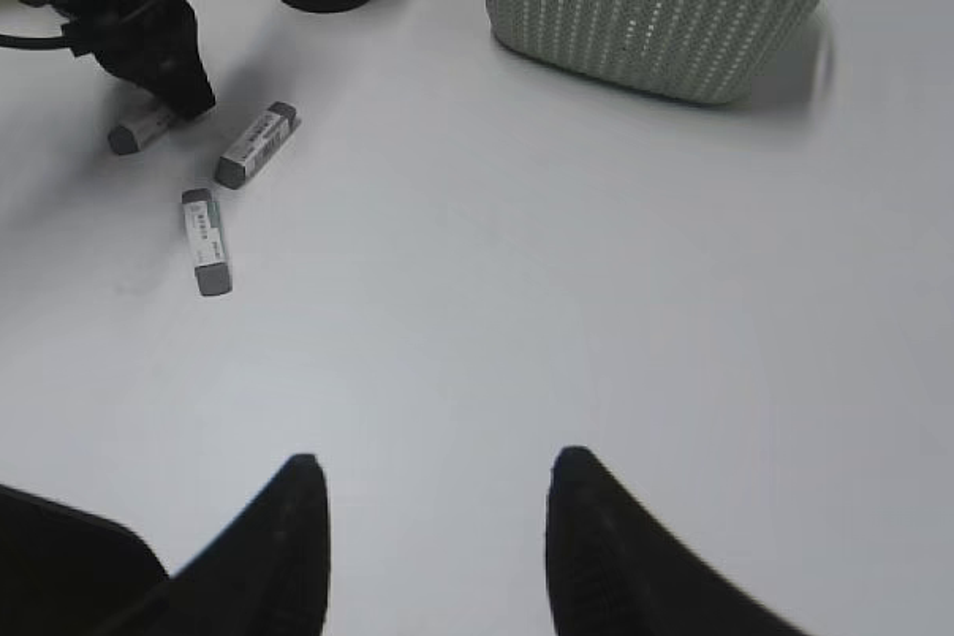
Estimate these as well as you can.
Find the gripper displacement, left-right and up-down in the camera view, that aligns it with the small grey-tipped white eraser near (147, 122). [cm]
left by 15.4 cm, up by 1.1 cm
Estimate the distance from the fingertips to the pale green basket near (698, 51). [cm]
39.4 cm
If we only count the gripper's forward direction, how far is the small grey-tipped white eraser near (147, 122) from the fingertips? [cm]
34.3 cm
